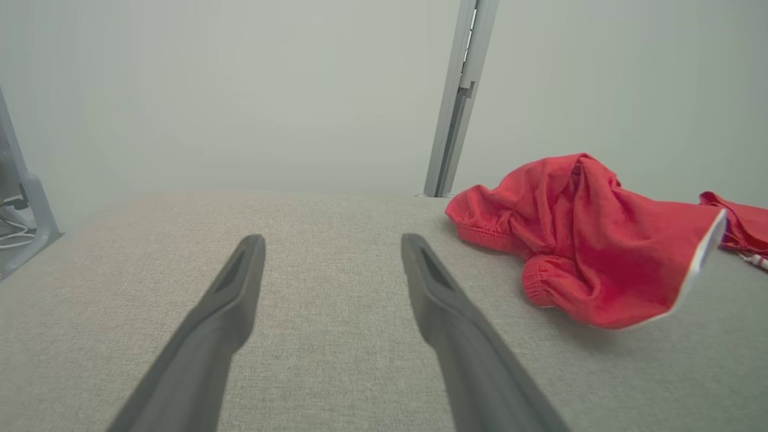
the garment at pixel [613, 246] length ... 19.4 cm
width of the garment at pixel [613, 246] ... 12.4 cm
